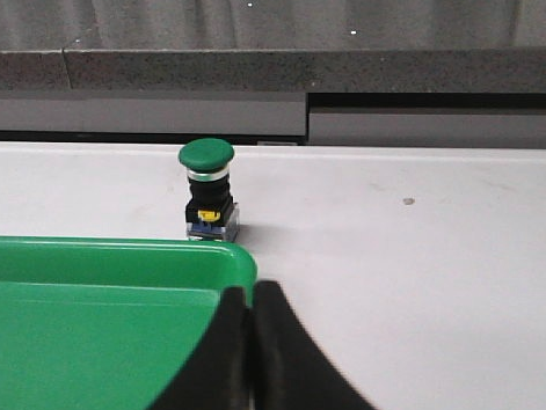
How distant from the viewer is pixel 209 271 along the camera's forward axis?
0.377m

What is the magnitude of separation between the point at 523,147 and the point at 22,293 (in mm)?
441

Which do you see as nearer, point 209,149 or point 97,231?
point 209,149

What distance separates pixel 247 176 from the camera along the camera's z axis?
506mm

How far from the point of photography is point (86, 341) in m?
0.344

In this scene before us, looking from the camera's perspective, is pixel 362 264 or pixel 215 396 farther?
pixel 362 264

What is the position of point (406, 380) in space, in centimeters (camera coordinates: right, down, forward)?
(7.1, 9.4, 31.8)

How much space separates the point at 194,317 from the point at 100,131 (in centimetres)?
29.0

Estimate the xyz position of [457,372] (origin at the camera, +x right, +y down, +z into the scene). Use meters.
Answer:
(0.099, 0.090, 0.322)

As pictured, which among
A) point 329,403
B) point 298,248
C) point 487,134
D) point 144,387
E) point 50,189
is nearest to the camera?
point 329,403

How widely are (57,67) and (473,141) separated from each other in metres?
0.394

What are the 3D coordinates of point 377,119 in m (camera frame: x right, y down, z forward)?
(0.098, -0.080, 0.537)

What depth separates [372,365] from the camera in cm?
32.7

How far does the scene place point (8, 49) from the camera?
0.524m

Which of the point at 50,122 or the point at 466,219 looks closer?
the point at 466,219

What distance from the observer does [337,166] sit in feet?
1.692

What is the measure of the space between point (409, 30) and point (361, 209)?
187mm

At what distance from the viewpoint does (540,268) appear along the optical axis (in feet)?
1.289

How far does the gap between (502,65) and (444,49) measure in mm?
48

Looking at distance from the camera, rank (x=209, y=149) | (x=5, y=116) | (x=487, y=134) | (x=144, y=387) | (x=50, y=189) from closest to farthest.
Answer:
(x=144, y=387)
(x=209, y=149)
(x=50, y=189)
(x=487, y=134)
(x=5, y=116)

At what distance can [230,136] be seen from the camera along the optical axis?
567 millimetres

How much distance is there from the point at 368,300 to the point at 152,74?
0.288m

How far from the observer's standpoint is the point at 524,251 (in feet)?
1.340
